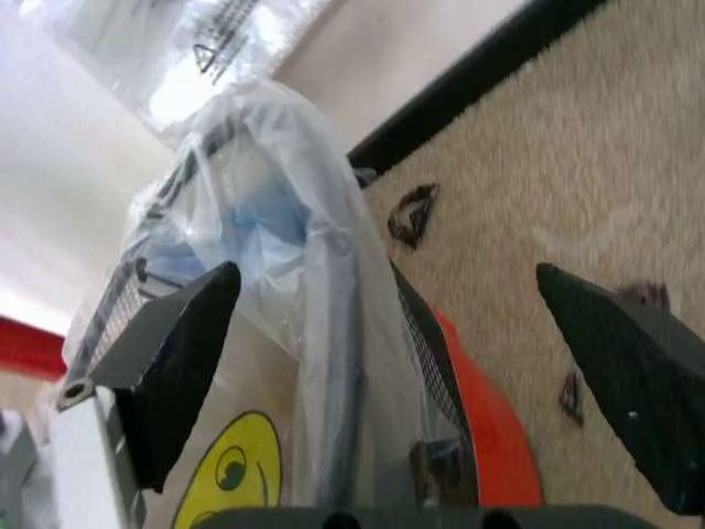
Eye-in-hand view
- What's the distance to the spot at pixel (197,201) from the camera position? Roughly is fine. Tell me briefly.
- Around 18 centimeters.
- The spot at pixel (519,331) and the spot at pixel (176,220): which one is nearer to the camera? Answer in a sentence.
- The spot at pixel (176,220) is closer.
- Does the spot at pixel (91,146) or the spot at pixel (433,28) sit farther from the camera? Answer in a sentence.
- I think the spot at pixel (91,146).
- Compute the depth of the spot at pixel (381,34) in camera coordinates. Roughly is fine. Answer in a sentence.
- It's about 37 centimeters away.
- What is the distance between the camera and the spot at pixel (562,142)? Roughly is fine. Tell me briefly.
- Looks like 35 centimeters.
- Give an estimate of the distance between the spot at pixel (519,331) and the spot at pixel (197,201). Roughly is fine. Tell me briefly.
- About 28 centimeters.
